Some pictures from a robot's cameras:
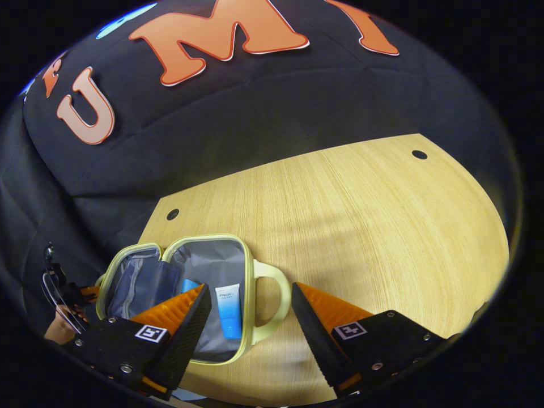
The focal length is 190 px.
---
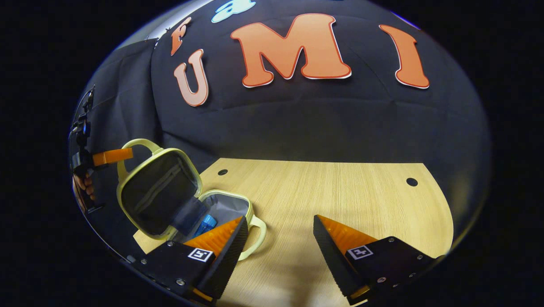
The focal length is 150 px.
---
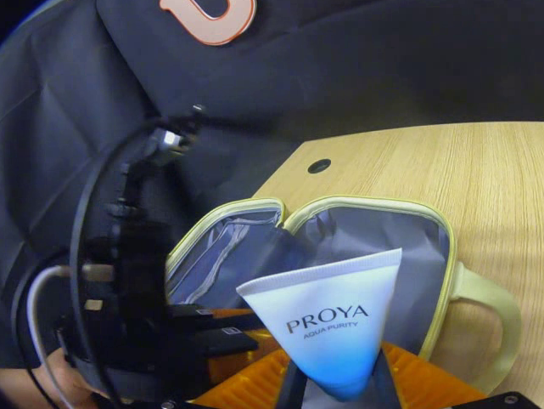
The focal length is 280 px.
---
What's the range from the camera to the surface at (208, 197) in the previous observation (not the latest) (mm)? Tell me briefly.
Estimated at 419 millimetres.
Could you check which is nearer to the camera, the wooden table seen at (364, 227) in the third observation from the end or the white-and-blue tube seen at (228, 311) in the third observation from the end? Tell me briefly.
The closer one is the white-and-blue tube.
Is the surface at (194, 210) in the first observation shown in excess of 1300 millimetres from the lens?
no
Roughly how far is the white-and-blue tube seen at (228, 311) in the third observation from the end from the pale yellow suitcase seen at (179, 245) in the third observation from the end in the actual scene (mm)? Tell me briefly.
About 194 millimetres apart.
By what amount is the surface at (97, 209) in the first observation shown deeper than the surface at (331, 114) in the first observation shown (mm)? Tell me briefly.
About 81 millimetres.
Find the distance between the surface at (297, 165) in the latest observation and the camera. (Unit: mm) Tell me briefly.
601 millimetres.
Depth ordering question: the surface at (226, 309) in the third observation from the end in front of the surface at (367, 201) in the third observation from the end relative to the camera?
yes
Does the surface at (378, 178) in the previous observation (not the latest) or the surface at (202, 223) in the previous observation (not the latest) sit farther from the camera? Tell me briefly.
The surface at (378, 178) in the previous observation (not the latest).
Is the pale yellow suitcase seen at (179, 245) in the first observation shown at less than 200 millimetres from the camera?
no
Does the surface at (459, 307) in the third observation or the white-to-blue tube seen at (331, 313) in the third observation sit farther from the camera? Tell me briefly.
It's the surface at (459, 307) in the third observation.
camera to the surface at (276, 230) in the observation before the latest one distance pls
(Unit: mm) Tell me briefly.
Somewhere near 327 millimetres.
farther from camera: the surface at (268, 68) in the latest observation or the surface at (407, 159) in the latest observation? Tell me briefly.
The surface at (268, 68) in the latest observation.
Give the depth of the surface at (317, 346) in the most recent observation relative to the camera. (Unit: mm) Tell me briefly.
Somewhere near 97 millimetres.
